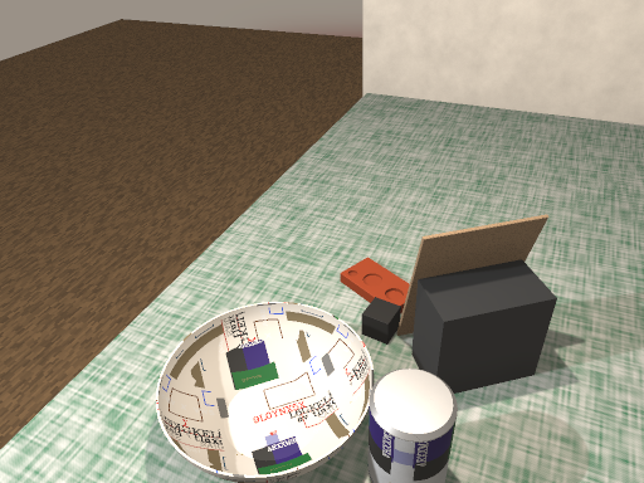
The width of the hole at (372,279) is 2.7 cm.
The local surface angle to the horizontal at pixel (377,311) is 1°.
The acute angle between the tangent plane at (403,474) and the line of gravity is 0°.
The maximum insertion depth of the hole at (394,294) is 0.5 cm.
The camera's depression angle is 36°.
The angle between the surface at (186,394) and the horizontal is 49°.
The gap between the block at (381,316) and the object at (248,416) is 5.8 cm.
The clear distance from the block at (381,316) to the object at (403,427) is 12.6 cm.
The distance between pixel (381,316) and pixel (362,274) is 10.5 cm.
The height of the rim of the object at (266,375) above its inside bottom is 6.6 cm.
